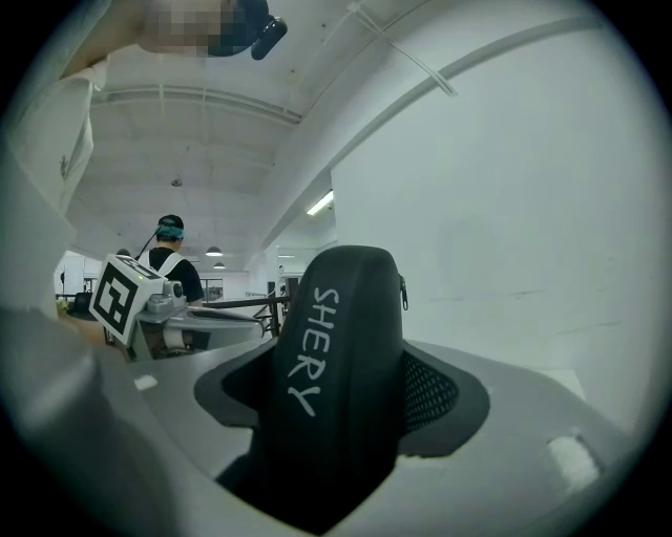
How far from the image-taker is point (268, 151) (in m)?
2.323

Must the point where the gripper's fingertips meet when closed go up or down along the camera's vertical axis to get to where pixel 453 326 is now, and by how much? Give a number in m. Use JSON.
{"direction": "down", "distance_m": 0.195}

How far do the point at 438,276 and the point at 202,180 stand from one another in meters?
4.300

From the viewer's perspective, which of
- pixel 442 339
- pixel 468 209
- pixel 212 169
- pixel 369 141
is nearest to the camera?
pixel 468 209

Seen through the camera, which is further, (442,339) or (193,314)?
(442,339)

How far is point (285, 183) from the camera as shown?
6.530ft

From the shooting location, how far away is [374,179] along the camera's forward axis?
0.867 metres

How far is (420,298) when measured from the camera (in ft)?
2.163

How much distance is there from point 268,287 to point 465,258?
3353 millimetres

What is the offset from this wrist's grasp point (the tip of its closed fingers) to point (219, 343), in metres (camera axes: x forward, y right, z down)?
(0.021, -0.110, 0.025)

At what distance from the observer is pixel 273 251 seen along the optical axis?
4.269 meters

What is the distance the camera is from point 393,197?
770 mm

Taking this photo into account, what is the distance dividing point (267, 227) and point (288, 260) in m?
2.241

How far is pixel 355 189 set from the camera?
0.998m

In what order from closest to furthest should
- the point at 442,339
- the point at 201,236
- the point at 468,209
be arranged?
the point at 468,209
the point at 442,339
the point at 201,236

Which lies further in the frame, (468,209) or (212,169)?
(212,169)

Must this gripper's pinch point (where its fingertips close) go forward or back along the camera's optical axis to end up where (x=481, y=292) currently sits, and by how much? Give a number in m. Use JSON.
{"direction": "forward", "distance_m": 0.350}

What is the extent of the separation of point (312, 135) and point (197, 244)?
6.041 metres

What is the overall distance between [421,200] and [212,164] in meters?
3.564

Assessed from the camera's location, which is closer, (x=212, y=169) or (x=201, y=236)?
(x=212, y=169)

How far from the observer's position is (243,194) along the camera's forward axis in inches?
134.68

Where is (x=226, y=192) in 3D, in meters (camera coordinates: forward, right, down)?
(3.180, -2.691, -1.769)

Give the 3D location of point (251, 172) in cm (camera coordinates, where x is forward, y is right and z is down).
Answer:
(276.8, -177.6, -192.2)

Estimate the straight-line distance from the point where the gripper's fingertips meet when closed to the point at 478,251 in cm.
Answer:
64.5

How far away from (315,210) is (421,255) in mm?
3233

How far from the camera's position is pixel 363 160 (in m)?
0.929

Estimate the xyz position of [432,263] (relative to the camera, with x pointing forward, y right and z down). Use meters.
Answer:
(0.620, 0.405, -0.007)
